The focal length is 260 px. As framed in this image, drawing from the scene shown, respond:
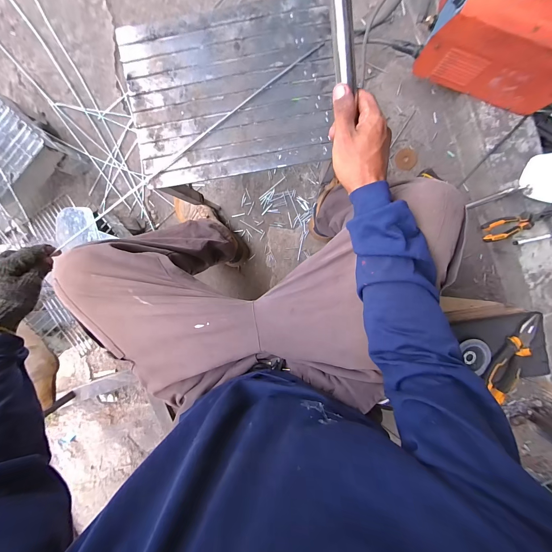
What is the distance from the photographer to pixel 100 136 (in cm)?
82.6

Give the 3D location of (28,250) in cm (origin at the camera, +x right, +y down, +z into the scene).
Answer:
(-40.1, -4.1, 42.5)

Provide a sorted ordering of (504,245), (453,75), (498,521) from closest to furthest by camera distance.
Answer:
(498,521) < (453,75) < (504,245)

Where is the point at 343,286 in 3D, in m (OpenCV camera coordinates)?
(0.102, 0.016, 0.391)

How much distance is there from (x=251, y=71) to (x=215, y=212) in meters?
0.448

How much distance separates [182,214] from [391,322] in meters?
0.694

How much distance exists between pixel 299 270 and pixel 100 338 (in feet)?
1.091

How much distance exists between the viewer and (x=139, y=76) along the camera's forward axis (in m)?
0.431

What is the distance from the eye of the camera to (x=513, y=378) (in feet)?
1.710

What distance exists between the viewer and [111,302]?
398 millimetres

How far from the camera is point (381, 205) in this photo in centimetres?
30.5

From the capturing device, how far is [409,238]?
0.323 meters

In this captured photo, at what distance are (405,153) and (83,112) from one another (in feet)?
3.307

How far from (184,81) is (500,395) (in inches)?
32.77

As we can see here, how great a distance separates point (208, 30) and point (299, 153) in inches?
9.44

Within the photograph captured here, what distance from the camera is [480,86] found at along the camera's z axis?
63.3cm

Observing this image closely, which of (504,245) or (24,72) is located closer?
(504,245)

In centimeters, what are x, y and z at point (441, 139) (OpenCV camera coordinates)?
(49.3, -40.7, 77.3)

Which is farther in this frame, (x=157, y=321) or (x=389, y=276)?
(x=157, y=321)

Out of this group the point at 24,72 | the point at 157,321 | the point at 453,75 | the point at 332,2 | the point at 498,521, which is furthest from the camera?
the point at 24,72

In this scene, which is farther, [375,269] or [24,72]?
[24,72]

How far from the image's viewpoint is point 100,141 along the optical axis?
0.829 meters

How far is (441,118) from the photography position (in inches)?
29.83
